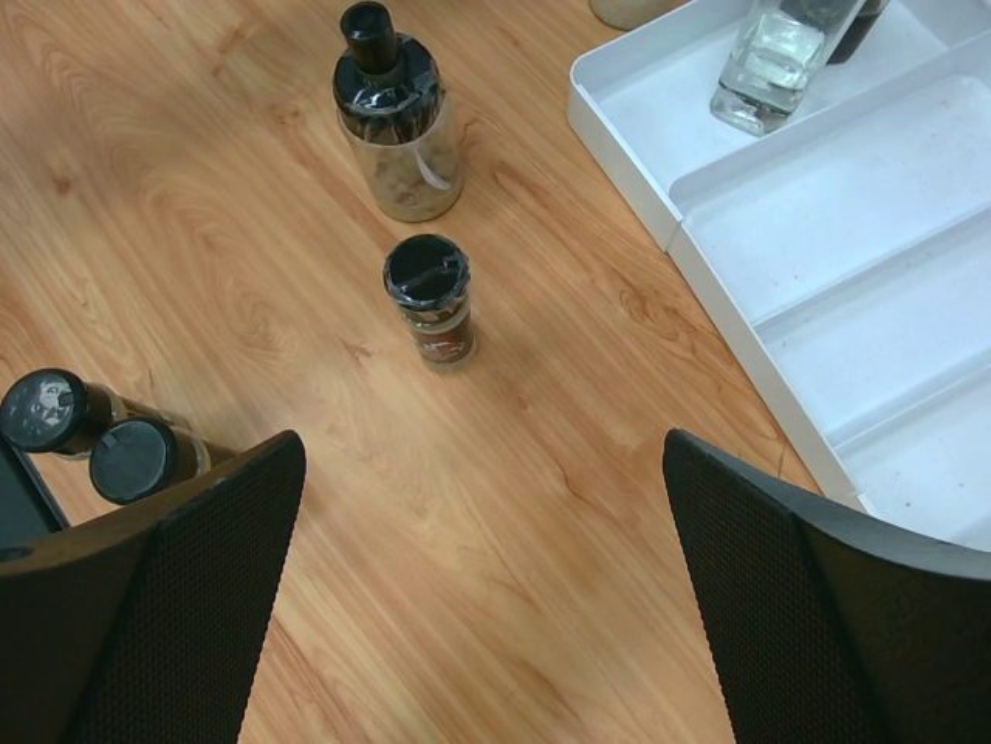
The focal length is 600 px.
With 12 centimetres more along my pointing direction, would I still be short of the white tray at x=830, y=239? Reply YES or NO. Answer: YES.
With 9 centimetres more along my pointing direction, would I still be short of the bottle at x=390, y=93? Reply YES or NO. Answer: YES.
With 15 centimetres more along my pointing direction, would I still be short of the black-capped jar at x=53, y=411? Reply YES or NO. Answer: NO.
Sideways, where's the black-capped jar at x=53, y=411 compared to the fingertips in centimetres? A rough figure will do. Write numbers in words. Answer: Twenty centimetres to the left.
Is the white tray located on the left relative to the gripper in this image? Reply YES or NO. Answer: NO.
